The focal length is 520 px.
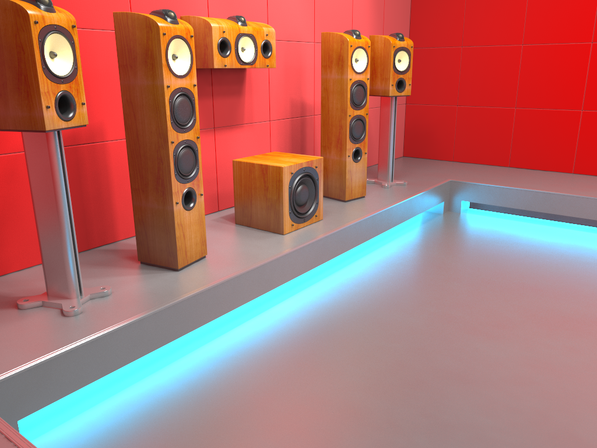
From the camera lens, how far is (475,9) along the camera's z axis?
14.2ft

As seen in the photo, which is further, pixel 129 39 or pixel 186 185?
pixel 186 185

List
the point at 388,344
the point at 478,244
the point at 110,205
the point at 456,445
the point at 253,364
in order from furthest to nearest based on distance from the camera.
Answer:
the point at 478,244 > the point at 110,205 > the point at 388,344 > the point at 253,364 > the point at 456,445

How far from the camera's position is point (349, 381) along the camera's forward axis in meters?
1.85

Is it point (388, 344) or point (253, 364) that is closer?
point (253, 364)

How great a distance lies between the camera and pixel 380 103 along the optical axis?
3731 mm

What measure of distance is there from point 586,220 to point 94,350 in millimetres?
3375

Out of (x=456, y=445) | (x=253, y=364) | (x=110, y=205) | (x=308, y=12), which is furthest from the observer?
(x=308, y=12)

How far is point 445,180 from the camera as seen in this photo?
3947 mm

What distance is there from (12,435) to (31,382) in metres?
0.32

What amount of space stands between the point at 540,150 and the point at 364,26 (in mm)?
1773

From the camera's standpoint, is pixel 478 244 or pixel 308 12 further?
pixel 308 12

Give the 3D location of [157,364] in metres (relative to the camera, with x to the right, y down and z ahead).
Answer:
(-0.54, 0.53, 1.97)

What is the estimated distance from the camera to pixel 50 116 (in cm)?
165

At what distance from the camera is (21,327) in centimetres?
174

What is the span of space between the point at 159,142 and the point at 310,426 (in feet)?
3.99

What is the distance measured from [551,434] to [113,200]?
2.08m

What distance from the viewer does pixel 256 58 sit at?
9.33 feet

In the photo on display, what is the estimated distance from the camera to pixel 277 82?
3374mm

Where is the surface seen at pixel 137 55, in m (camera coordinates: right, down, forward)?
(-0.62, -0.65, 2.00)

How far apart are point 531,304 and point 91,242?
2120mm

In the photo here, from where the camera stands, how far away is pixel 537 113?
4.23m

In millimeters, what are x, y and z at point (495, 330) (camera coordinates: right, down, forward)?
(843, 455, 2209)
